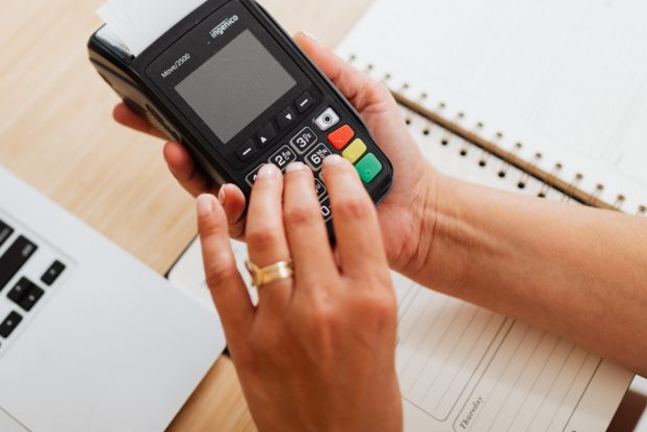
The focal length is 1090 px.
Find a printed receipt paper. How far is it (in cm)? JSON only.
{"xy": [155, 2], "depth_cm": 56.1}
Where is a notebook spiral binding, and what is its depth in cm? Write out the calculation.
Pixel: (500, 146)
Opposite edges: (347, 58), (645, 214)
Size in pixels = √((645 - 347)² + (214 - 58)²) = 336 px
True size ≈ 19.7 cm
Depth = focal length · true size / size in pixels = 1090 · 19.7 / 336 = 63.9 cm
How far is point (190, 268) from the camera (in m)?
0.623
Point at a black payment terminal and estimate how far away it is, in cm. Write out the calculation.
Pixel: (239, 95)
Opposite edges: (99, 29), (391, 168)
Size in pixels = √((391 - 99)² + (168 - 29)²) = 323 px
True size ≈ 16.9 cm
Depth = focal length · true size / size in pixels = 1090 · 16.9 / 323 = 57.0 cm
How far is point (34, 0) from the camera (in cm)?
72.8
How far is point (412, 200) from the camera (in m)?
0.613
